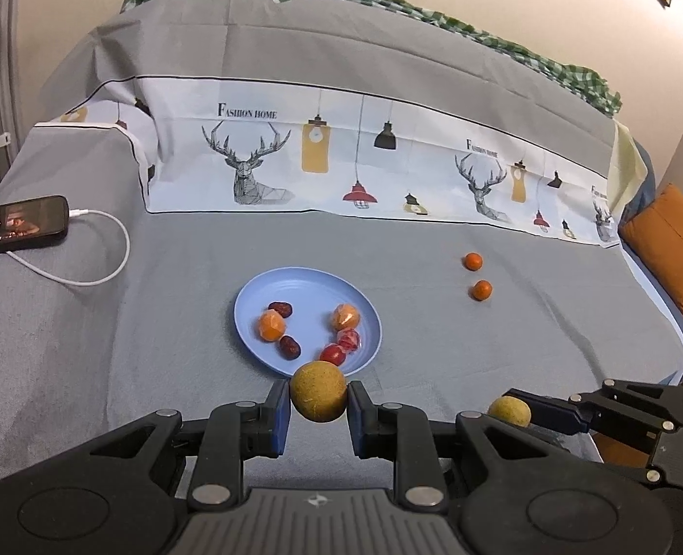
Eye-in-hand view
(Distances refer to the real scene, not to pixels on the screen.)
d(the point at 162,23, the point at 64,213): 20.4 inches
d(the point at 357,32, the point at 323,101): 7.3 inches
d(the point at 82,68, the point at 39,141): 11.6 inches
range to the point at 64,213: 11.3 inches
